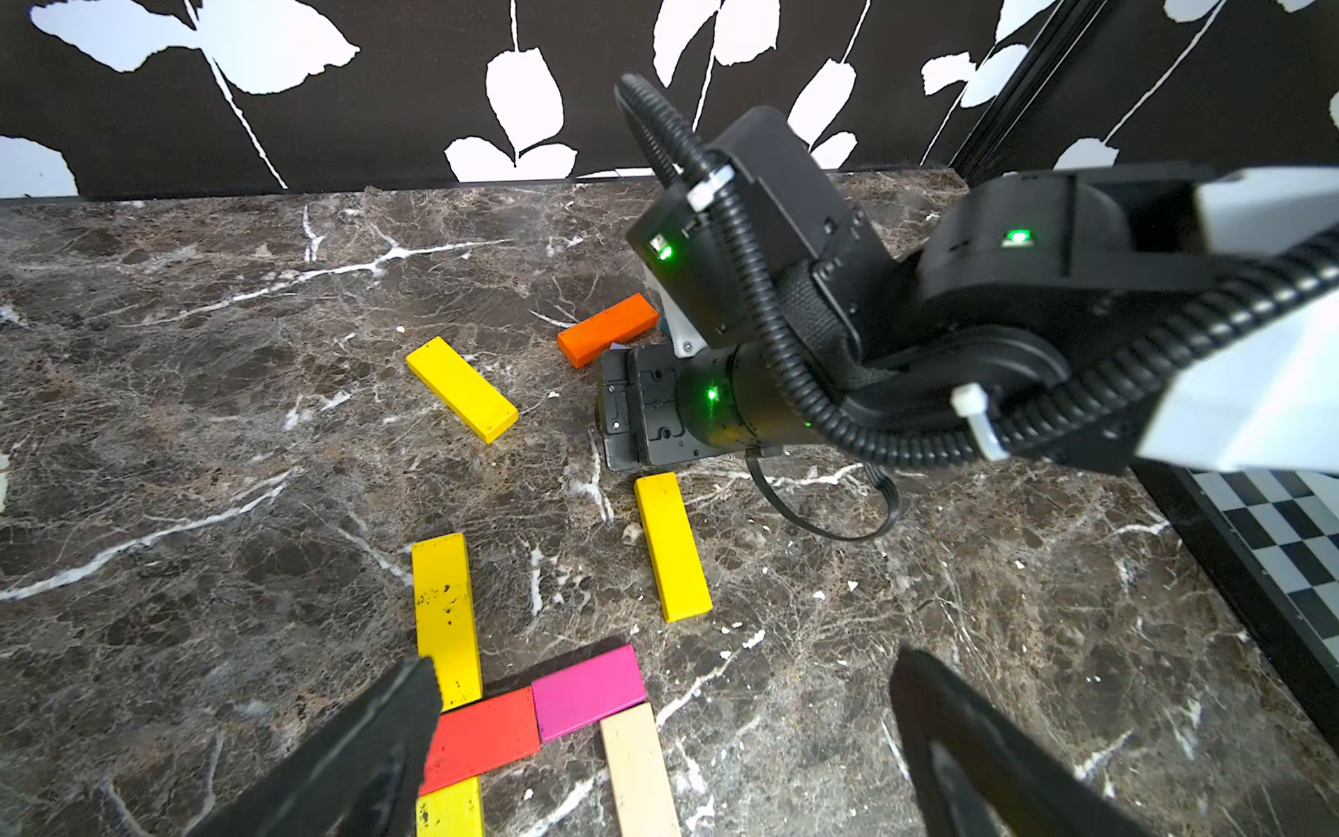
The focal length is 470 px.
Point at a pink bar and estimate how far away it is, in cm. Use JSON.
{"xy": [588, 687], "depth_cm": 26.5}
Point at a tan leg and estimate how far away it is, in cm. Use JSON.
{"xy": [637, 767], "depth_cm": 25.0}
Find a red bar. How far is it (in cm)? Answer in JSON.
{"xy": [482, 736], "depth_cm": 24.5}
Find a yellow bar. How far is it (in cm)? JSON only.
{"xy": [445, 616], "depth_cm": 27.0}
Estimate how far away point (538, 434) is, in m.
0.36
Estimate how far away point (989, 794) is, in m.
0.07
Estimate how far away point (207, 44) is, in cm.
37.3
